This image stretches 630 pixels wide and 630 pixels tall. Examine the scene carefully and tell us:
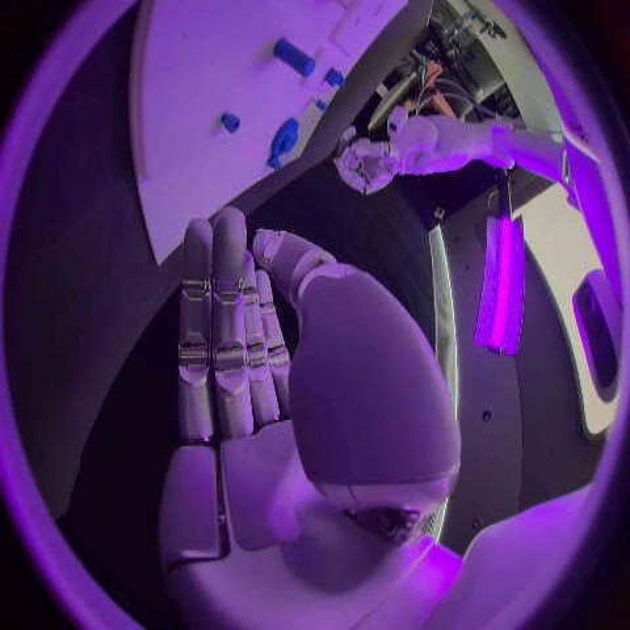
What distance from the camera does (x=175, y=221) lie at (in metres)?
0.16

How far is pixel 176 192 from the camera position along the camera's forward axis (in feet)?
0.43

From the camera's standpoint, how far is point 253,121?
15.9 cm

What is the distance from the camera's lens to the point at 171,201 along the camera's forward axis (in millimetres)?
132

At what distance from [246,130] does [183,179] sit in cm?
9.1

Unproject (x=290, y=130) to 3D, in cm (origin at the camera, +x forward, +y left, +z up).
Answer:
(23.0, 3.3, 24.0)

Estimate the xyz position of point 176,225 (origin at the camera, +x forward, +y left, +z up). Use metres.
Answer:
(0.163, 0.158, 0.084)

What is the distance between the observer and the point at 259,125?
6.85 inches

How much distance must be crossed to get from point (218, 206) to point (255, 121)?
0.379 ft

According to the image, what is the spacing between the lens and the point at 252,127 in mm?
167

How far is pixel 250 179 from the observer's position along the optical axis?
10.27 inches

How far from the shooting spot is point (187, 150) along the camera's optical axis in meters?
0.11

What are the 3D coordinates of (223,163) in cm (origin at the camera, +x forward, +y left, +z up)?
(17.2, 10.7, 14.8)

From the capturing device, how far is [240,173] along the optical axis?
0.23m
